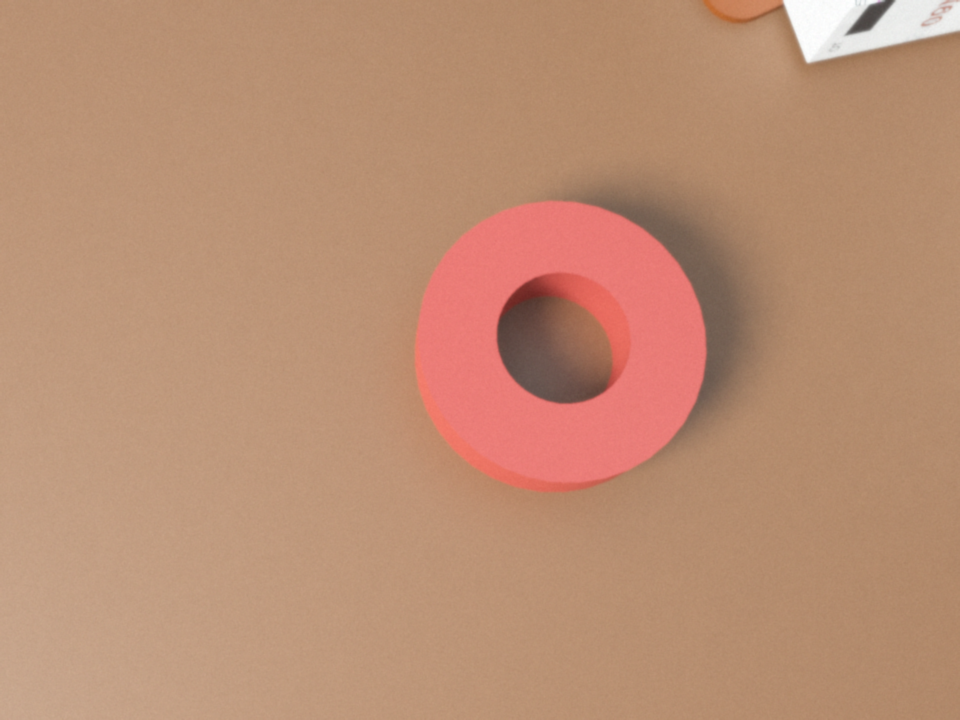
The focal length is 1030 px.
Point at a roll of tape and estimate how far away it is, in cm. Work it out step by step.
Position in the image: (586, 276)
Edge pixels: (486, 220), (628, 469)
Span in pixels = √((628 − 486)² + (469 − 220)²) = 287 px
True span ≈ 6.8 cm
Depth = focal length × true span ÷ span in pixels = 1030 × 6.8 ÷ 287 = 24.4 cm
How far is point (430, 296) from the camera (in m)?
0.240
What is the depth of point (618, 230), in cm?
24.8
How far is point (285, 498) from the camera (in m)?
0.244
